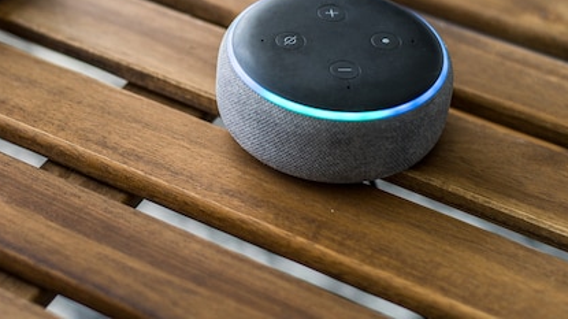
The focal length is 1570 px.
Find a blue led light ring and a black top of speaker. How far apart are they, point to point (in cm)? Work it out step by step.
Blue led light ring: at (342, 114), depth ≈ 65.2 cm
Black top of speaker: at (337, 49), depth ≈ 68.0 cm
Difference in the image plane ≈ 2.6 cm
Depth difference = 68.0 - 65.2 = 2.8 cm
Total distance = sqrt(difference in the image plane^2 + depth difference^2) = sqrt(2.6^2 + 2.8^2) = 3.8 cm
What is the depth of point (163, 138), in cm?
70.0
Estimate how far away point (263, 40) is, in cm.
68.5
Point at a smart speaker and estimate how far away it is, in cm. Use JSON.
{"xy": [334, 85], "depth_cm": 66.0}
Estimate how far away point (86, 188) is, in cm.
68.0
